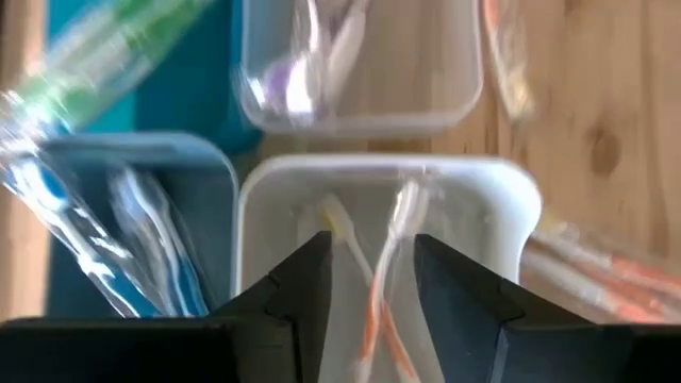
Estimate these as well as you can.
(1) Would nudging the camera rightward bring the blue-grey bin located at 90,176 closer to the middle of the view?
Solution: No.
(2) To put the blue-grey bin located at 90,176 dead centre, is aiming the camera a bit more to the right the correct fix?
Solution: No.
